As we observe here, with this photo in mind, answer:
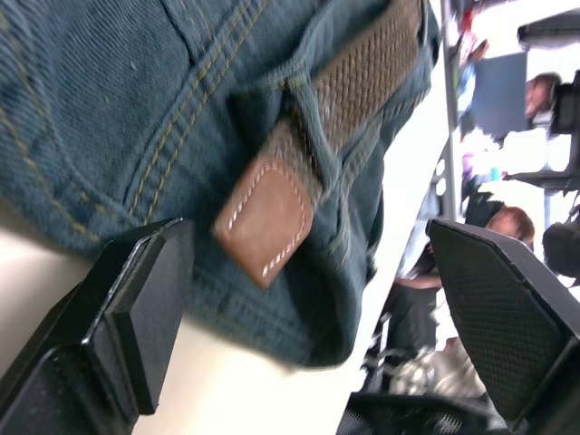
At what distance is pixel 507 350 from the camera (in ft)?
0.221

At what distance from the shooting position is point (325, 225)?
0.462ft

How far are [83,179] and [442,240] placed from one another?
0.297 feet

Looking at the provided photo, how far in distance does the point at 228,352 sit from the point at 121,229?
0.264 feet

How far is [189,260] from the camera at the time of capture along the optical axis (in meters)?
0.087

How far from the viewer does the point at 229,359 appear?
148 millimetres

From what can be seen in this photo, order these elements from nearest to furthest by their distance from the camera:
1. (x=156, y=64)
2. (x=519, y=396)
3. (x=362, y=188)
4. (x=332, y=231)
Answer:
(x=519, y=396) < (x=156, y=64) < (x=332, y=231) < (x=362, y=188)

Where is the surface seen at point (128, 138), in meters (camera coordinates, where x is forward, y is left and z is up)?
(0.093, 0.042, 0.021)

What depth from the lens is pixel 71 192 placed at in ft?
0.259

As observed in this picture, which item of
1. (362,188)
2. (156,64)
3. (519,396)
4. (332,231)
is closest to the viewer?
(519,396)

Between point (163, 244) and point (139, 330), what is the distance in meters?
0.018

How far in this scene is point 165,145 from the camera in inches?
4.03

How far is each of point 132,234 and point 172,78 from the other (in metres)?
0.053

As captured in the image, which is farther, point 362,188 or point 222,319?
point 362,188

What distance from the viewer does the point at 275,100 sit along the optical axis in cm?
11.6

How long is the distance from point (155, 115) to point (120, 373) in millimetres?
68

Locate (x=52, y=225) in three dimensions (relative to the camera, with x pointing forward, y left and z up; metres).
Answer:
(0.078, 0.052, -0.002)

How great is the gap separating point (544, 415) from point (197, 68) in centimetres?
11.9

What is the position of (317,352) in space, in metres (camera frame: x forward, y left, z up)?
(0.181, -0.015, -0.069)

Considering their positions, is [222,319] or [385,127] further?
[385,127]

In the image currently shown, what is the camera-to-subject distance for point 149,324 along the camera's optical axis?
6.6 cm

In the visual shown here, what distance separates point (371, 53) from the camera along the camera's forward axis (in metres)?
0.151

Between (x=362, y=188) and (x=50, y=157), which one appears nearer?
(x=50, y=157)
